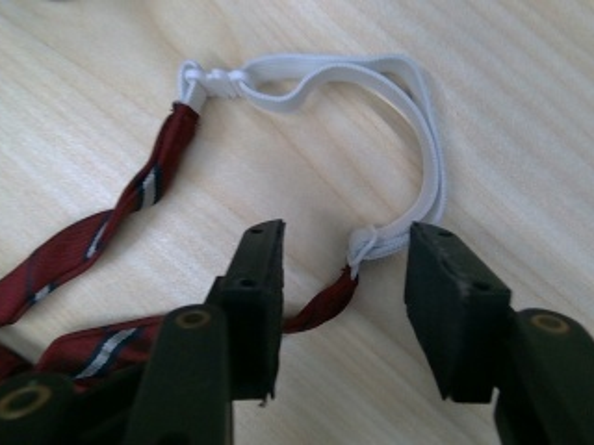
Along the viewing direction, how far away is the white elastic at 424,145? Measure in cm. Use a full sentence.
Looking through the camera, the white elastic at 424,145 is about 12 centimeters away.

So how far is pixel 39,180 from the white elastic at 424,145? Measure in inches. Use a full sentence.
Measured in 3D, the distance from pixel 39,180 to the white elastic at 424,145 is 5 inches.

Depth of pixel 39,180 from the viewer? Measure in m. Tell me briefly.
The camera sees pixel 39,180 at a depth of 0.13 meters.

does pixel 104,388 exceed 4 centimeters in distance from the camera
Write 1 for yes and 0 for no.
1

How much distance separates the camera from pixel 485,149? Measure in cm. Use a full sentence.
Relative to the camera, pixel 485,149 sits at a depth of 12 centimeters.

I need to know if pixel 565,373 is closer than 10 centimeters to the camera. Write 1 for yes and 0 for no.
1

